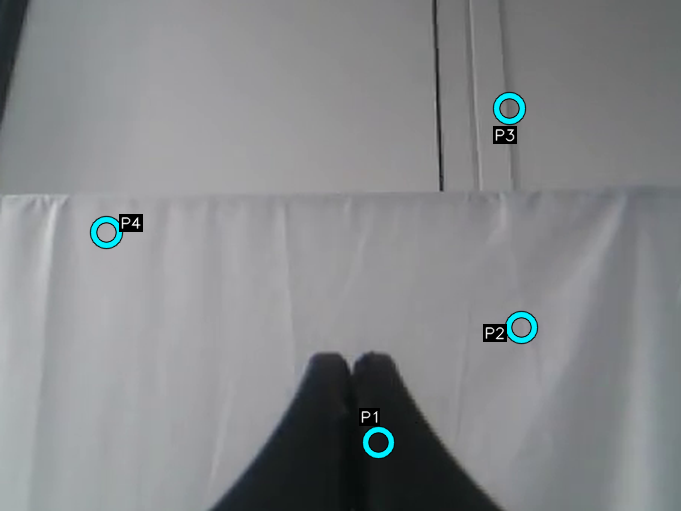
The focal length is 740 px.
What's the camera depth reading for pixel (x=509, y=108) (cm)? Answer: 79.3
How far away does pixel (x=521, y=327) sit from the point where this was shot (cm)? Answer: 62.2
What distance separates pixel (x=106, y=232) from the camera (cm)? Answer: 69.3
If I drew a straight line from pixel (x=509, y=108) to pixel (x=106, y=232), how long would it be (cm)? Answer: 43.4
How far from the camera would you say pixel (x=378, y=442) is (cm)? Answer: 9.0
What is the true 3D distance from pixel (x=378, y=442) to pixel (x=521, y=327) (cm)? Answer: 55.3
